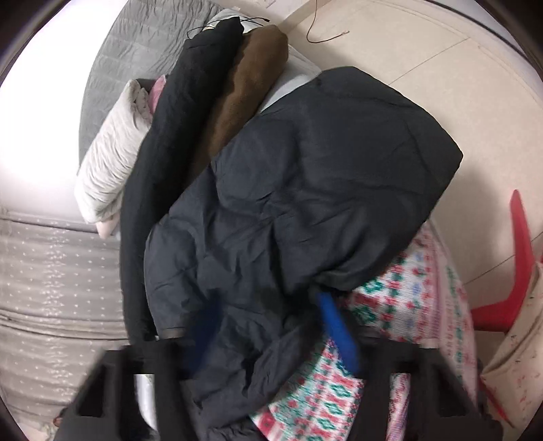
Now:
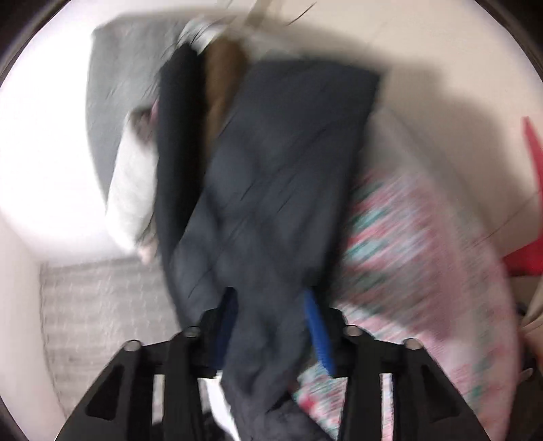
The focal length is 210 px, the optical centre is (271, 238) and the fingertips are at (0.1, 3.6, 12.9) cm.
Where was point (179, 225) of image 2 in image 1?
[153, 208]
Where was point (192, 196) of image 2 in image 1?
[178, 182]
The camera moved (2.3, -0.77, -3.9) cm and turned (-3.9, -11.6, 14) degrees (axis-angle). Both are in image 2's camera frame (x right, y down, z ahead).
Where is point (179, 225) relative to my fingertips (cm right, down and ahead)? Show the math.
In image 1: (153, 208)
Lens distortion: too large to triangulate
Depth by eye ≈ 29.0 cm
Right of the camera ≈ -13.7 cm
Down from the camera ≈ -1.9 cm
Offset = (right, down, depth) - fingertips = (-13.7, -1.9, 29.0) - (0.1, 3.6, 12.9) = (-13.8, -5.5, 16.1) cm
Is that point where the fingertips would close? no
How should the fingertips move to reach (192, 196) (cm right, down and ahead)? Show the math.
In image 1: (178, 182)
Lens distortion: too large to triangulate
Depth by eye ≈ 27.8 cm
Right of the camera ≈ -11.2 cm
Down from the camera ≈ -5.9 cm
Offset = (right, down, depth) - fingertips = (-11.2, -5.9, 27.8) - (0.1, 3.6, 12.9) = (-11.3, -9.5, 14.9) cm
Is that point where the fingertips would close? no
